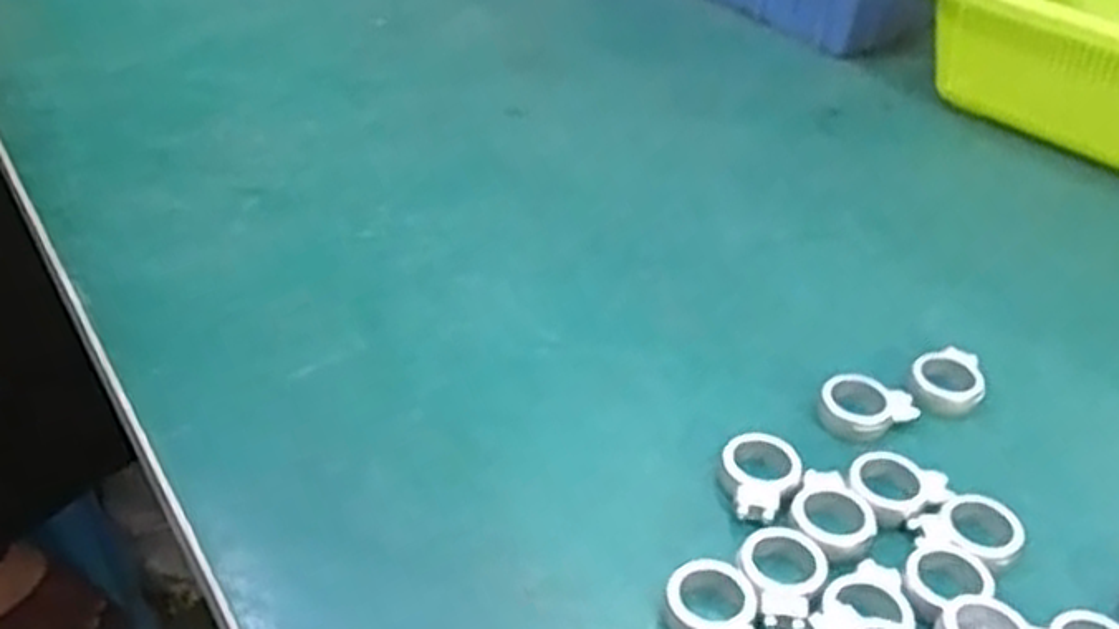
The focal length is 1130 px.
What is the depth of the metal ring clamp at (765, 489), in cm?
36.9
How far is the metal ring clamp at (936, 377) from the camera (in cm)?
42.2
